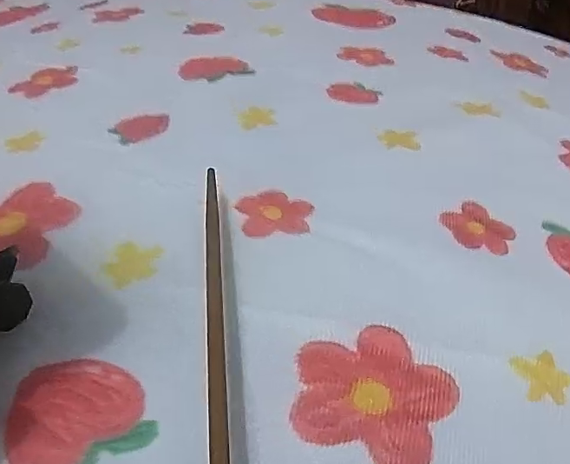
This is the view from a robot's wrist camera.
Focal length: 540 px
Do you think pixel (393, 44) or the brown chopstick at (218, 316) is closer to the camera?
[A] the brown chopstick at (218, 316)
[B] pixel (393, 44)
A
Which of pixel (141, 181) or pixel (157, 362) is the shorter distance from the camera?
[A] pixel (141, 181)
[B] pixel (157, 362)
B
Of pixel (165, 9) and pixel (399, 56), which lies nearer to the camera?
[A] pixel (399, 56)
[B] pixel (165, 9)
A
